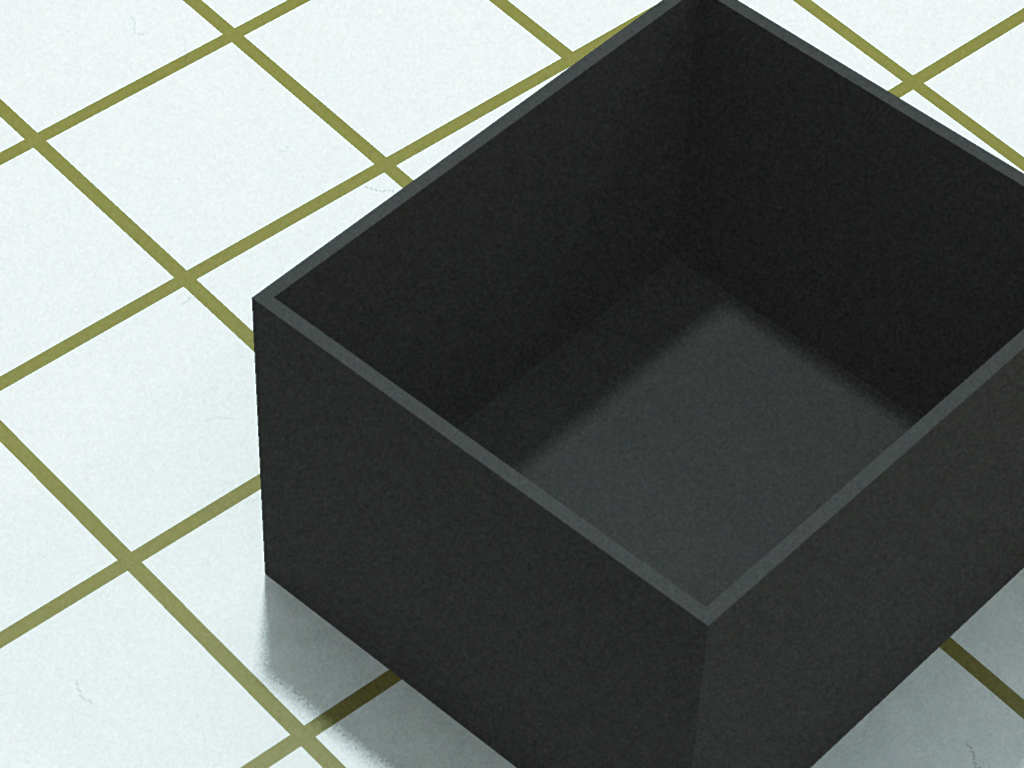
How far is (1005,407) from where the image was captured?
59.0 cm

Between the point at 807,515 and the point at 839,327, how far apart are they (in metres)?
0.043

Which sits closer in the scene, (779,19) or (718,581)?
(718,581)

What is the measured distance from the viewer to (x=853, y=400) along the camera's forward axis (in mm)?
673

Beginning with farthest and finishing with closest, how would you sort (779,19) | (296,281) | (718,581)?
(779,19), (718,581), (296,281)

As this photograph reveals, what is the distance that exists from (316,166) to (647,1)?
93 mm

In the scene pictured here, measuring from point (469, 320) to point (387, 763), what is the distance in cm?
9.0

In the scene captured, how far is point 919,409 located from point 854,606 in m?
0.092

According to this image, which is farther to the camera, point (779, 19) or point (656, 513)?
point (779, 19)

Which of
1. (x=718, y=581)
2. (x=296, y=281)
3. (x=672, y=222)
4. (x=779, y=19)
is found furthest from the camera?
(x=779, y=19)

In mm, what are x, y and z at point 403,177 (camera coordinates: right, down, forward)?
(-24, -45, 718)

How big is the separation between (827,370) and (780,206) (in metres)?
0.038

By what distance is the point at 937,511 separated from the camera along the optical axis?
0.592 m

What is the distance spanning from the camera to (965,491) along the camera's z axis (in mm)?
598

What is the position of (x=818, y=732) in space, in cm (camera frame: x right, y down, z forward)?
(5.7, 6.4, 60.7)

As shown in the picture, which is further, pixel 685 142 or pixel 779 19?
pixel 779 19

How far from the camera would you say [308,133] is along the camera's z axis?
2.383 feet

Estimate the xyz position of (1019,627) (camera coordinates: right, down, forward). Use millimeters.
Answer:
(99, 47, 638)

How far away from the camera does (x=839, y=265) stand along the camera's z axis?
0.661 meters

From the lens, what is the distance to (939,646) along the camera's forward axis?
2.081ft

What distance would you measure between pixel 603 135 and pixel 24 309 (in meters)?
0.132

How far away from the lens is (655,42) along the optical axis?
64.2 cm

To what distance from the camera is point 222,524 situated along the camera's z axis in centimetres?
65.1
